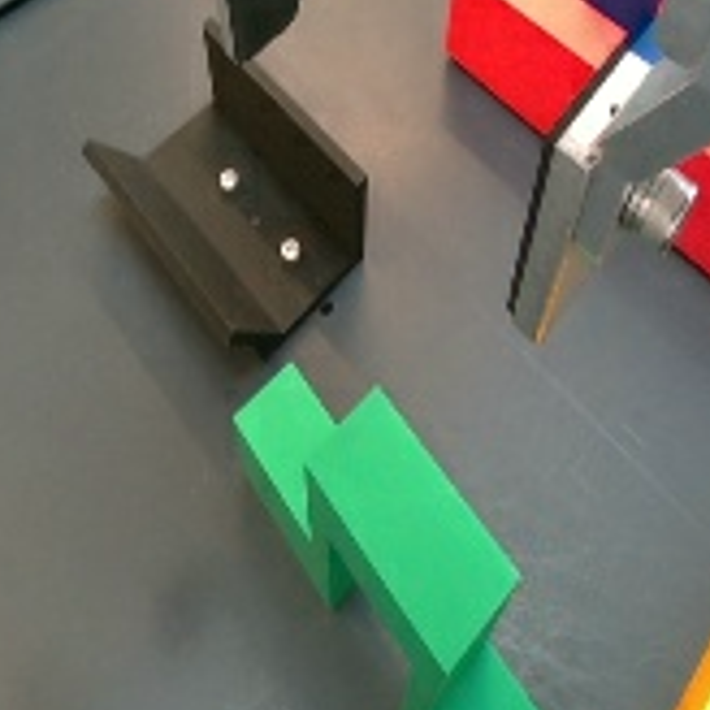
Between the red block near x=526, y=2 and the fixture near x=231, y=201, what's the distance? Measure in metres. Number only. 0.181
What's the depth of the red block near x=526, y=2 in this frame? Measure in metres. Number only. 0.360
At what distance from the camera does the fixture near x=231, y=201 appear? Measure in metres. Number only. 0.367
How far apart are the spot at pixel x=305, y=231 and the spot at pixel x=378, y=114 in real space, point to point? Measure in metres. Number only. 0.084
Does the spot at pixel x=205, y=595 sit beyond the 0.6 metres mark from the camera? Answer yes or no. No.
